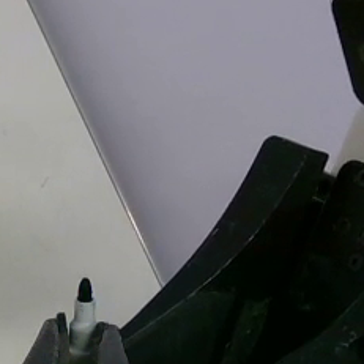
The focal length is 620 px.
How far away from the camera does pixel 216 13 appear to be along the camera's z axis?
746mm

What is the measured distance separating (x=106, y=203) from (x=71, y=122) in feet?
0.35

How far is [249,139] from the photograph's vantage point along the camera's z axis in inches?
29.19

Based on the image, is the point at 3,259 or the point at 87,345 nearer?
the point at 87,345

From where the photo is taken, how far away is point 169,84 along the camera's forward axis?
2.558 feet

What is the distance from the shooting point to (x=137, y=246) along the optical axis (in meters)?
0.74

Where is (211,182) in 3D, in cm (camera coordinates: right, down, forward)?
(3.5, 0.1, 76.4)

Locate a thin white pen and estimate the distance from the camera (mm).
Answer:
(82,314), 138 mm

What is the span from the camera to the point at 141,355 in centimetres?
17.4

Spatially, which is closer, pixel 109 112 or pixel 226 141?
pixel 226 141

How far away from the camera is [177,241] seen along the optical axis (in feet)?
2.60

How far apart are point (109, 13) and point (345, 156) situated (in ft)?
2.14

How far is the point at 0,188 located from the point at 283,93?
331 millimetres

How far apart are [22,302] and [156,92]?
346 millimetres

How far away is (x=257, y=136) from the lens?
736 millimetres

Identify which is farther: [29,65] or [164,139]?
[164,139]

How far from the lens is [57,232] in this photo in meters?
0.63

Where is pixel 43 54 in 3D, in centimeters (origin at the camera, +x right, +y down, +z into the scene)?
(-16.9, -15.4, 75.9)
